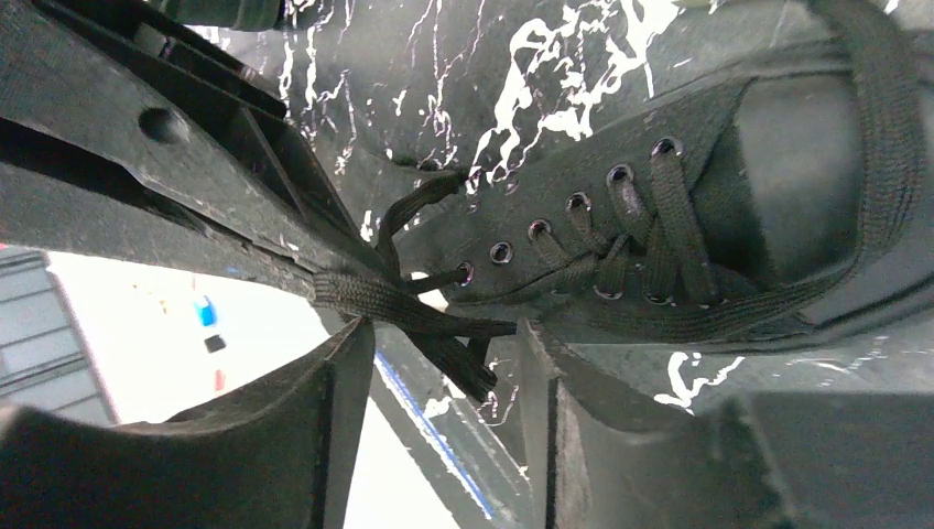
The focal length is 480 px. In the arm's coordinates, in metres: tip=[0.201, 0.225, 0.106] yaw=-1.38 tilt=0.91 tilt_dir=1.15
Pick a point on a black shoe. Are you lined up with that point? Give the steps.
Black shoe: at (721, 228)
Going straight down, the gripper lands at: (452, 321)
Offset right in the picture ≈ 0.060 m
Offset up in the picture ≈ 0.035 m
Picture right, in the arm's axes = (cos(yaw), sin(yaw)) = (cos(-1.38), sin(-1.38)) = (0.190, -0.982)
Picture up, in the arm's axes = (-sin(yaw), cos(yaw)) = (0.982, 0.190)
Move = offset right * picture right + offset up * picture up = 0.060 * (0.190, -0.982) + 0.035 * (0.982, 0.190) = (0.046, -0.052) m
New position = tip + move = (0.201, 0.225) + (0.046, -0.052) = (0.247, 0.173) m
Distance to move = sqrt(0.046^2 + (-0.052)^2) = 0.069 m
Lined up (within 0.02 m)? 0.069 >= 0.02, so no
